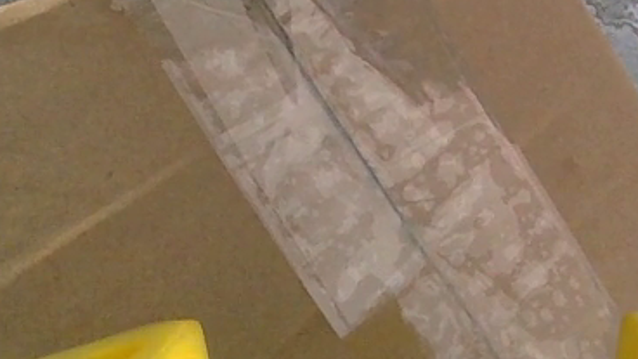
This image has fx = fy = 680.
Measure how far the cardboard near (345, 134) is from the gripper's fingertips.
1.6 in
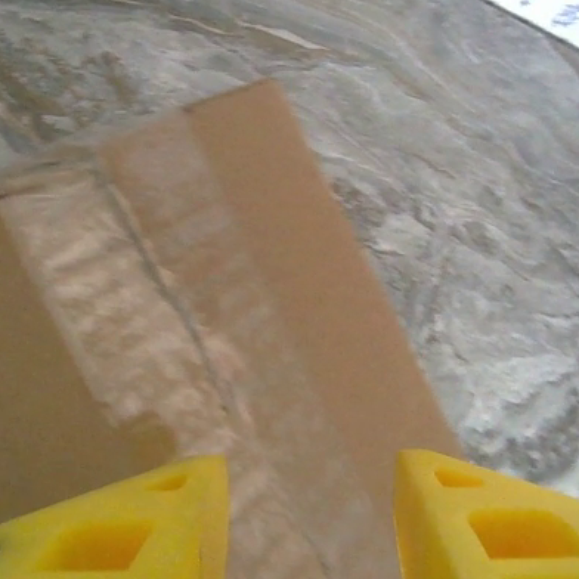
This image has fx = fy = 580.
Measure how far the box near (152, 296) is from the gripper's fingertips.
2.4 in
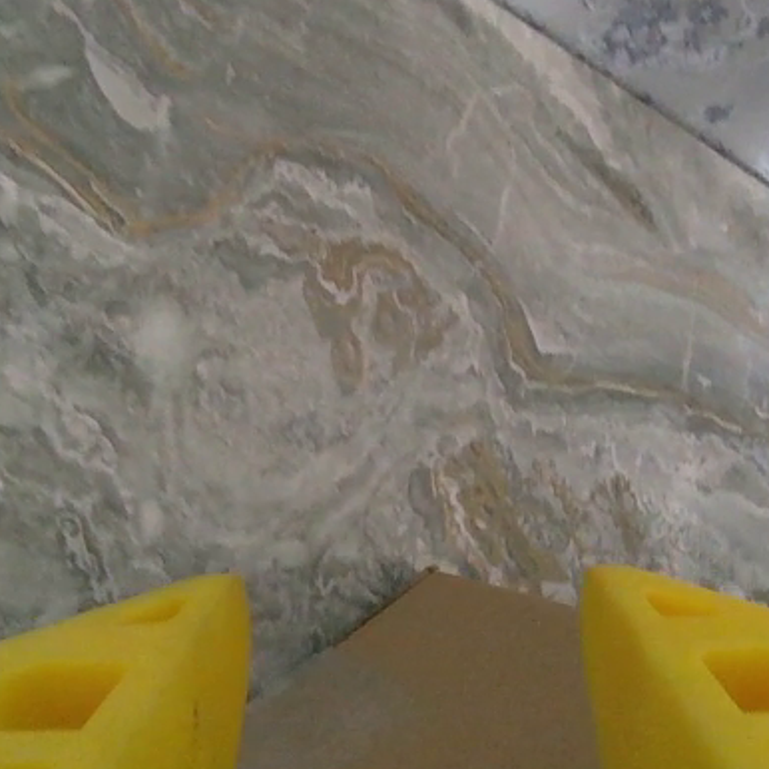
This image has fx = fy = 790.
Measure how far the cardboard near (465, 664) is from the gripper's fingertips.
4.0 in
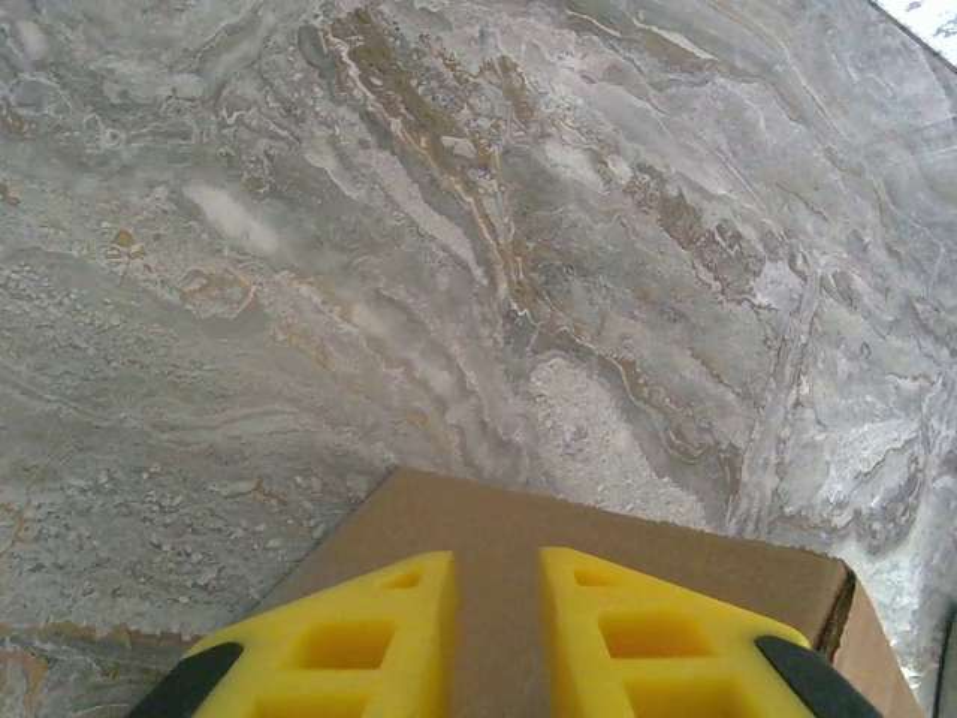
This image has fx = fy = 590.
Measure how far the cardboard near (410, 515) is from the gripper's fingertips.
3.9 in
